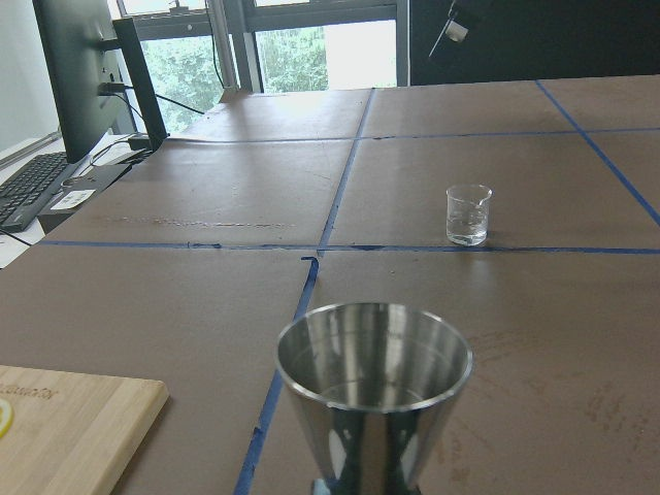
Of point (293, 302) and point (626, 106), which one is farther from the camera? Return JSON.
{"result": "point (626, 106)"}

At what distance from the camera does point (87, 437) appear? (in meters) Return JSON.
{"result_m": 0.345}

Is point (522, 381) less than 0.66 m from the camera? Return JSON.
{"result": true}

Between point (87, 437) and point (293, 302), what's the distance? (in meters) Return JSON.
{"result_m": 0.218}

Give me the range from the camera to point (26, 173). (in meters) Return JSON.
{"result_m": 1.144}

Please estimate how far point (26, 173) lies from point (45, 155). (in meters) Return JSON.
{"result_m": 0.136}

